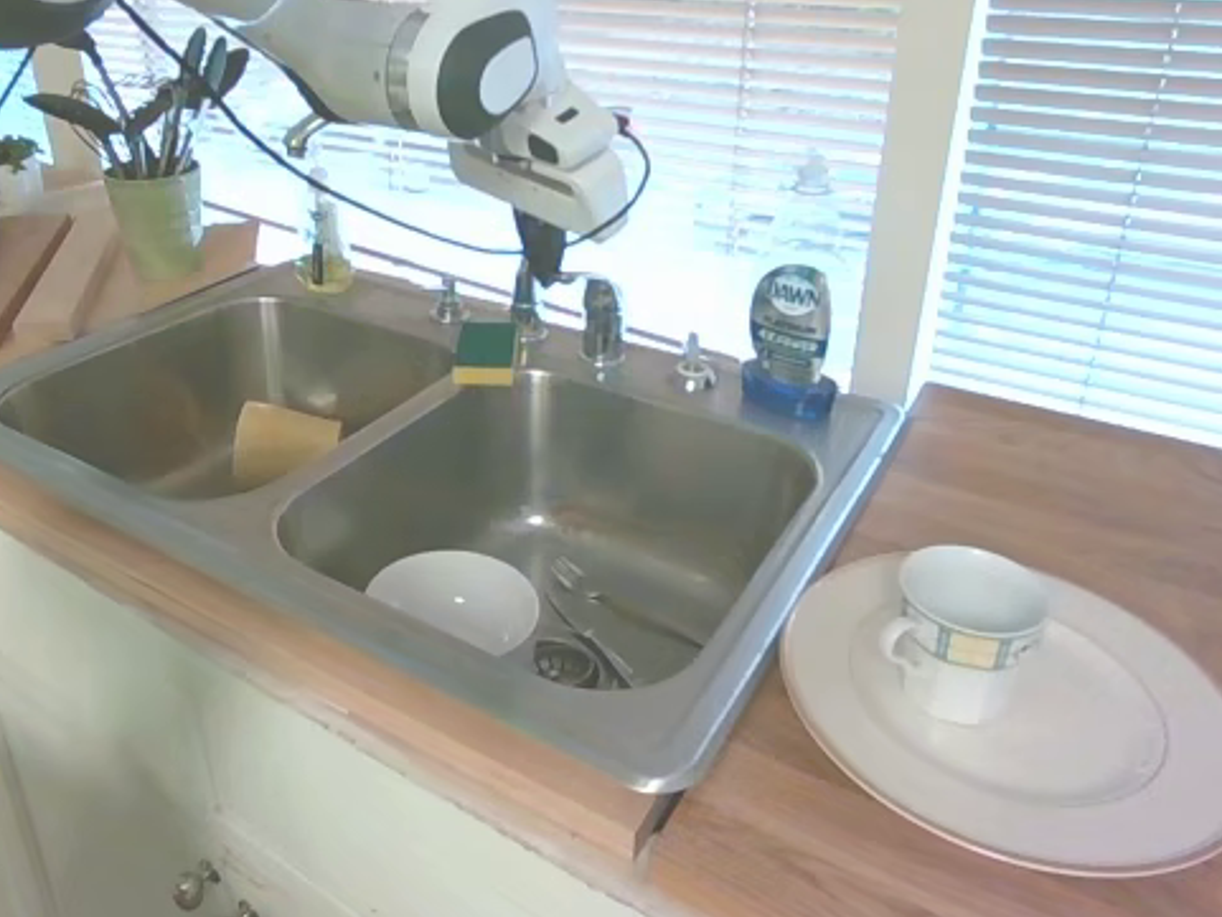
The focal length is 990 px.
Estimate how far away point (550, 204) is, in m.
0.86
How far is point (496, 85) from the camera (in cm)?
71.7
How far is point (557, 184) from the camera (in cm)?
83.7
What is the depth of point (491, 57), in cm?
69.9
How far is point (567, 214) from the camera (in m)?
0.85
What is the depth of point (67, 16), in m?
0.38
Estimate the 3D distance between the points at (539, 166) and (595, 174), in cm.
4.7
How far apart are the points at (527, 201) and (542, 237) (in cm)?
4.3
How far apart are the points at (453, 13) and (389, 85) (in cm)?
6.7
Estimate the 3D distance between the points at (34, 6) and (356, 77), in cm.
38.1
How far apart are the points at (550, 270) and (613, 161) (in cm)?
15.7
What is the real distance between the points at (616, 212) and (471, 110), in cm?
17.8
